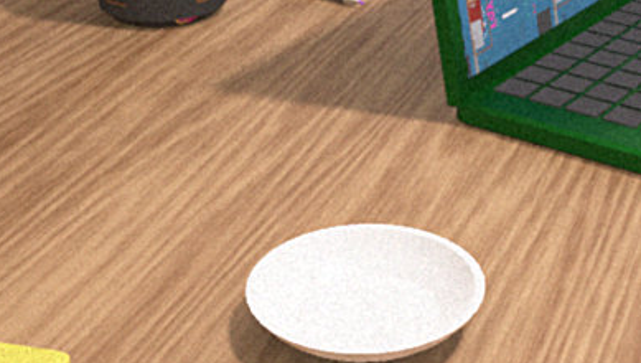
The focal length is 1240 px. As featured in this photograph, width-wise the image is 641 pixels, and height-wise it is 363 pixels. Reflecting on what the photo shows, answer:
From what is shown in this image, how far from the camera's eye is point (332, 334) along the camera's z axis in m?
0.42

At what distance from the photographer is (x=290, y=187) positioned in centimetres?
52.8

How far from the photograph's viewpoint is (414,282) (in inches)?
17.74

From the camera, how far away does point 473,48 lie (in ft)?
1.88
